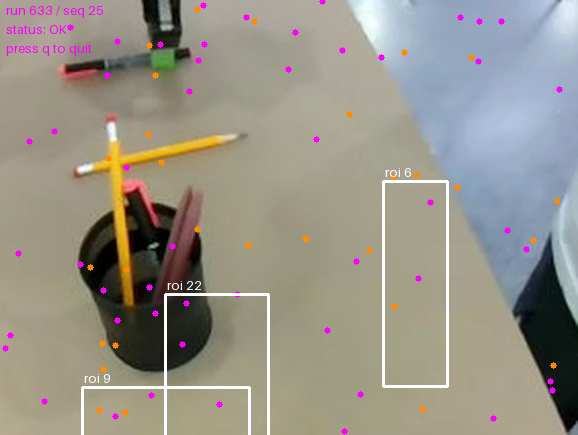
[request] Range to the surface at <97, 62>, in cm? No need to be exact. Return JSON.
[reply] {"result_cm": 71}
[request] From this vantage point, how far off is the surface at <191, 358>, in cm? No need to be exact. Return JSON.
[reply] {"result_cm": 54}
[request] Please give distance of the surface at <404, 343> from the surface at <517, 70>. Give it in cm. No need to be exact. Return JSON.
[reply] {"result_cm": 177}
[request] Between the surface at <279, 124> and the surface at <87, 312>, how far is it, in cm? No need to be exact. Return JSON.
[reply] {"result_cm": 25}
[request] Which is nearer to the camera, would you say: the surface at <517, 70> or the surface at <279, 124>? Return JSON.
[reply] {"result": "surface at <279, 124>"}
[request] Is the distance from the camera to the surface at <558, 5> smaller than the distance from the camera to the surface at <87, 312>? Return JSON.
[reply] {"result": false}
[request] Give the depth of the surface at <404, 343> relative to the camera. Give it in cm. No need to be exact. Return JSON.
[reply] {"result_cm": 55}
